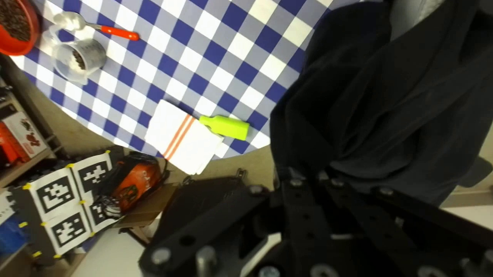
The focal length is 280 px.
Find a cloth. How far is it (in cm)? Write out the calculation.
Location: (182, 139)
Opposite edges: (151, 119), (210, 159)
Apparent size = √((210 − 151)² + (159 − 119)²) = 71 px
Physical size ≈ 18.2 cm
Depth = focal length × physical size / apparent size = 280 × 18.2 / 71 = 71.8 cm
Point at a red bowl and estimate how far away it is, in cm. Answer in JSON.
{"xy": [14, 47], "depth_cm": 68.1}
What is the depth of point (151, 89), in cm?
69.0
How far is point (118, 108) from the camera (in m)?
0.741
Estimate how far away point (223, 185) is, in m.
1.606
